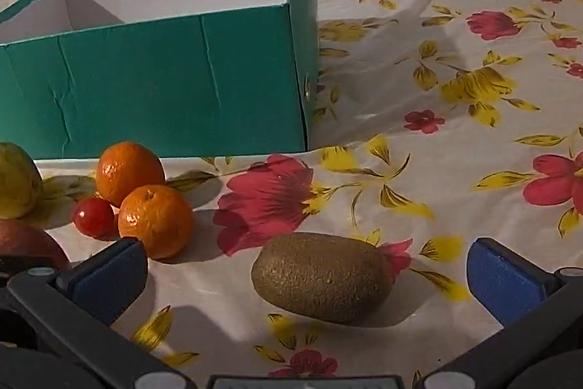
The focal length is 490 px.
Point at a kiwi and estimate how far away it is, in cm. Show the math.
Location: (322, 285)
Edges: (255, 260), (389, 292)
Size in the image = sqrt((389 - 255)^2 + (292 - 260)^2) = 138 px
Physical size ≈ 6.4 cm
Depth = focal length * physical size / size in the image = 490 * 6.4 / 138 = 22.7 cm
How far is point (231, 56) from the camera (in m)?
0.301
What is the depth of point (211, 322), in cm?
23.0
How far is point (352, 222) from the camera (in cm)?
28.0
